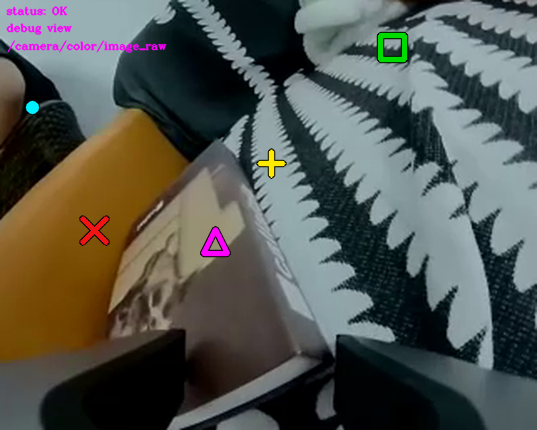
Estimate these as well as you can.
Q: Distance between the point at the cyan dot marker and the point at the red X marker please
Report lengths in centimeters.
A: About 29.8 centimeters, straight-line.
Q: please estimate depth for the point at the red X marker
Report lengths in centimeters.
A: 24.3 centimeters or so.
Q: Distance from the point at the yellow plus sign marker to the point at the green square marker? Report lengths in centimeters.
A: Around 18.7 centimeters, point to point.
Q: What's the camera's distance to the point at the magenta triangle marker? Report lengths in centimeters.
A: About 14.2 centimeters.
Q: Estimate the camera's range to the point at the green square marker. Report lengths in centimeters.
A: It's 23.4 centimeters away.
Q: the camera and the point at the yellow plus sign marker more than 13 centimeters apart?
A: yes
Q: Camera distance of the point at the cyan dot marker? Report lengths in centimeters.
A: Close to 31.6 centimeters.
